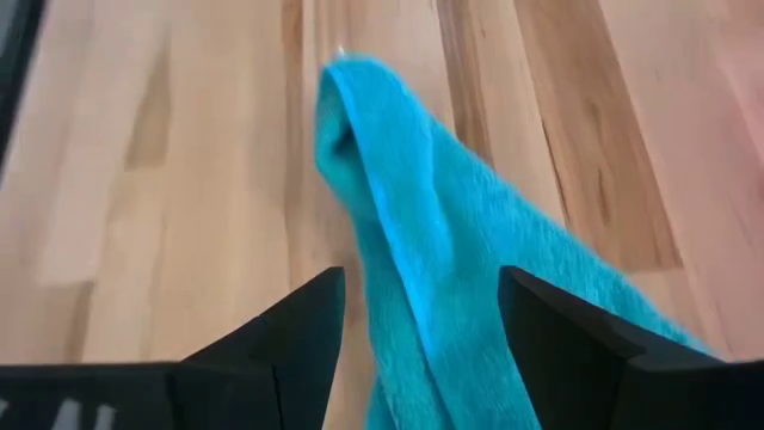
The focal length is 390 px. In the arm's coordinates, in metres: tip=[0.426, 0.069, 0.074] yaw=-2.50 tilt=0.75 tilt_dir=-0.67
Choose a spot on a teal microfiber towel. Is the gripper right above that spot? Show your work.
Teal microfiber towel: pixel (447, 226)
Spot straight below the gripper: (442, 311)
Error right in the picture ≈ 0.004 m
Error up in the picture ≈ 0.039 m
Picture right, in the arm's axes = (cos(yaw), sin(yaw)) = (cos(-2.50), sin(-2.50)) = (-0.801, -0.598)
Picture up, in the arm's axes = (-sin(yaw), cos(yaw)) = (0.598, -0.801)
Move = error right × picture right + error up × picture up = 0.004 × (-0.801, -0.598) + 0.039 × (0.598, -0.801) = (0.020, -0.034) m
New position = tip + move = (0.426, 0.069) + (0.020, -0.034) = (0.446, 0.035) m
Length of the move = √(0.020² + (-0.034)²) = 0.039 m
Lined up (within 0.02 m)? 0.039 ≥ 0.02, so no
